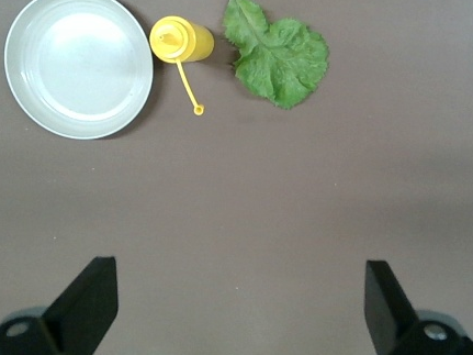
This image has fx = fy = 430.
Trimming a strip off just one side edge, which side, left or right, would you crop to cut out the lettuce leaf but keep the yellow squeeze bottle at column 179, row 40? right
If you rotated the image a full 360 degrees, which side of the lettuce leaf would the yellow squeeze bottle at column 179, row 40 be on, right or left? left
